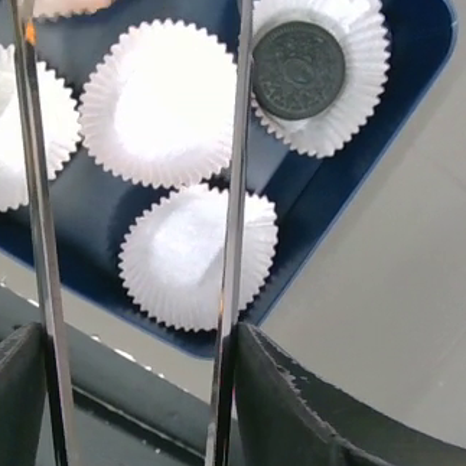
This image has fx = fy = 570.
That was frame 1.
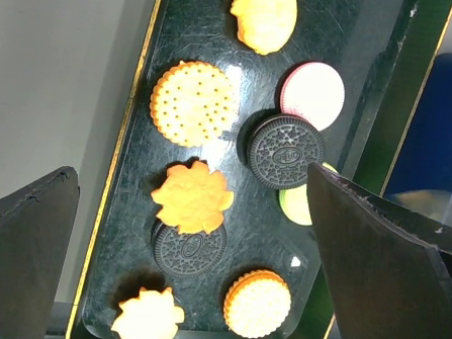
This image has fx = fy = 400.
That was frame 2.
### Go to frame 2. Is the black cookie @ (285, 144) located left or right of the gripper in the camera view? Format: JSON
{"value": "right"}

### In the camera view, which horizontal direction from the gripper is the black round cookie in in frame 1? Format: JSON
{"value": "right"}

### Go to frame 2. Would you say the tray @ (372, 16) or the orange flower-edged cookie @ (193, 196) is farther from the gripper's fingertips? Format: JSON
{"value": "tray"}

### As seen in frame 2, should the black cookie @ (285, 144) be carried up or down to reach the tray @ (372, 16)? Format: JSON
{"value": "up"}

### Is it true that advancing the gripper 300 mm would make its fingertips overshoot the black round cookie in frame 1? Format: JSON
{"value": true}

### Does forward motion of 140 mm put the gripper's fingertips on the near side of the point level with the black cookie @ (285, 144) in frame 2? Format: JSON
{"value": false}

